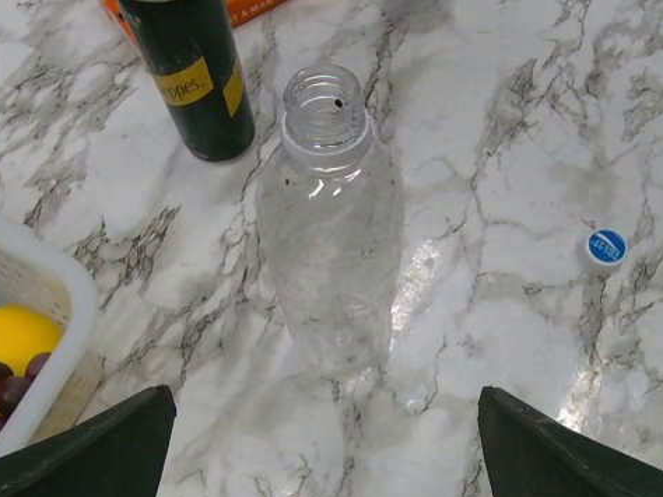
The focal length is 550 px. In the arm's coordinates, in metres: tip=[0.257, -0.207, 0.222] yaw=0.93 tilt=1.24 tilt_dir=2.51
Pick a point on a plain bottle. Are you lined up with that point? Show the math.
Plain bottle: pixel (330, 256)
Going straight down, the gripper lands at: (349, 480)
Offset right in the picture ≈ -0.001 m
Offset up in the picture ≈ 0.072 m
Picture right, in the arm's axes = (cos(yaw), sin(yaw)) = (cos(0.93), sin(0.93)) = (0.598, 0.802)
Picture up, in the arm's axes = (-sin(yaw), cos(yaw)) = (-0.802, 0.598)
Move = offset right · picture right + offset up · picture up = -0.001 · (0.598, 0.802) + 0.072 · (-0.802, 0.598) = (-0.058, 0.042) m
Goal = tip + move = (0.257, -0.207) + (-0.058, 0.042) = (0.199, -0.165) m
Length of the move = √((-0.058)² + 0.042²) = 0.072 m
Lined up (within 0.02 m)? 0.072 ≥ 0.02, so no
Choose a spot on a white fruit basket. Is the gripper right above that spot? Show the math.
White fruit basket: pixel (28, 269)
Going straight down, the gripper lands at: (349, 480)
Offset right in the picture ≈ -0.164 m
Offset up in the picture ≈ 0.098 m
Picture right, in the arm's axes = (cos(yaw), sin(yaw)) = (cos(0.93), sin(0.93)) = (0.598, 0.802)
Picture up, in the arm's axes = (-sin(yaw), cos(yaw)) = (-0.802, 0.598)
Move = offset right · picture right + offset up · picture up = -0.164 · (0.598, 0.802) + 0.098 · (-0.802, 0.598) = (-0.177, -0.073) m
Goal = tip + move = (0.257, -0.207) + (-0.177, -0.073) = (0.080, -0.280) m
Length of the move = √((-0.177)² + (-0.073)²) = 0.191 m
Lined up (within 0.02 m)? 0.191 ≥ 0.02, so no
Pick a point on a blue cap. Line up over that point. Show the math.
Blue cap: pixel (604, 247)
Going straight down, the gripper lands at: (349, 480)
Offset right in the picture ≈ 0.177 m
Offset up in the picture ≈ 0.149 m
Picture right, in the arm's axes = (cos(yaw), sin(yaw)) = (cos(0.93), sin(0.93)) = (0.598, 0.802)
Picture up, in the arm's axes = (-sin(yaw), cos(yaw)) = (-0.802, 0.598)
Move = offset right · picture right + offset up · picture up = 0.177 · (0.598, 0.802) + 0.149 · (-0.802, 0.598) = (-0.014, 0.231) m
Goal = tip + move = (0.257, -0.207) + (-0.014, 0.231) = (0.243, 0.024) m
Length of the move = √((-0.014)² + 0.231²) = 0.231 m
Lined up to begin with (within 0.02 m)? 0.231 ≥ 0.02, so no
